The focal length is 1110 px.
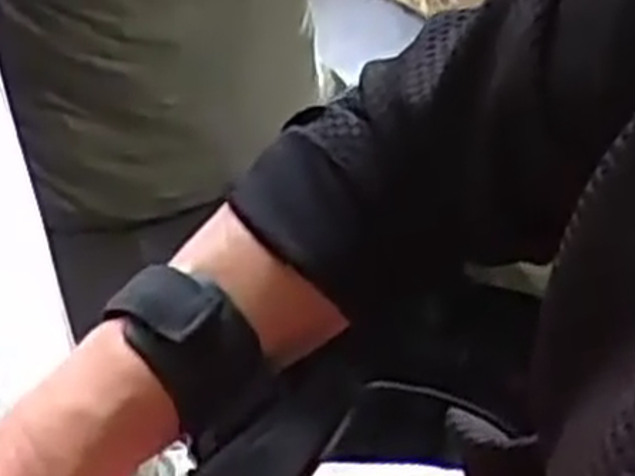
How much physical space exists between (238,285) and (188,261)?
0.064ft

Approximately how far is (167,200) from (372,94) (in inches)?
40.06

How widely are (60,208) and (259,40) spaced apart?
0.331m

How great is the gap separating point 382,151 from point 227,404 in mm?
99

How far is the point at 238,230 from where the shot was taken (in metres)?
0.381

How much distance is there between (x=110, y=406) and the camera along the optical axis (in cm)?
35.4

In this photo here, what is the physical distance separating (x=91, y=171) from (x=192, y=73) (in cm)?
19.0

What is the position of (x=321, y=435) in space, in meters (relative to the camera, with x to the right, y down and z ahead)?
(0.001, 0.068, 0.389)

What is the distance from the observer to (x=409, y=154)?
0.359m

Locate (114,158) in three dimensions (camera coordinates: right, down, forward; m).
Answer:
(-0.243, -0.095, 1.318)

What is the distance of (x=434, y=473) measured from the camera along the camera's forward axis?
1.988 feet

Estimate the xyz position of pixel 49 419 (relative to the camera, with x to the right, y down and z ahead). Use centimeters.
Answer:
(-8.4, 5.6, 35.0)

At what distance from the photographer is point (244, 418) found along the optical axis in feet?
1.243

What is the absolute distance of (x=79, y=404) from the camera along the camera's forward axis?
13.85 inches

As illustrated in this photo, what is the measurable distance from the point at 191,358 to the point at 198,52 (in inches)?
35.60

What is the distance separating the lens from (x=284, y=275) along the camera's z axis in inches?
14.90

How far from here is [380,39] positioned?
178.0 centimetres

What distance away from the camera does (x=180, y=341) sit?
0.353 meters
